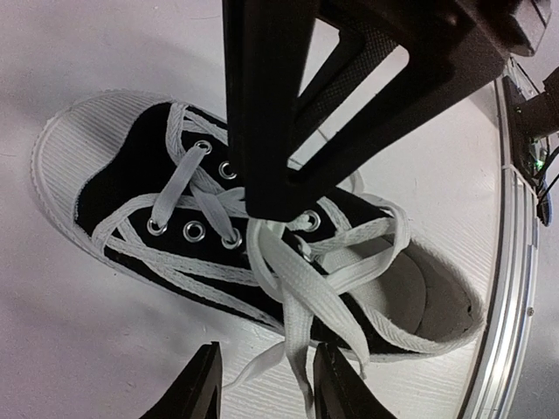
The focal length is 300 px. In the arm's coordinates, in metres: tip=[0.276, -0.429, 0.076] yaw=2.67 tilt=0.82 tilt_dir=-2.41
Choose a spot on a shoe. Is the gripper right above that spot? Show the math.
Shoe: pixel (134, 179)
Where the gripper would land: (229, 330)
Gap right in the image ≈ -0.055 m
Gap up in the image ≈ 0.068 m
Image right, in the arm's axes = (cos(yaw), sin(yaw)) = (cos(2.67), sin(2.67)) = (-0.891, 0.454)
Image up, in the arm's axes = (-sin(yaw), cos(yaw)) = (-0.454, -0.891)
Move = gap right × image right + gap up × image up = -0.055 × (-0.891, 0.454) + 0.068 × (-0.454, -0.891) = (0.018, -0.086) m
Goal = tip + move = (0.276, -0.429) + (0.018, -0.086) = (0.294, -0.515) m
Length of the move = √(0.018² + (-0.086)²) = 0.088 m
Lined up (within 0.02 m)? 0.088 ≥ 0.02, so no
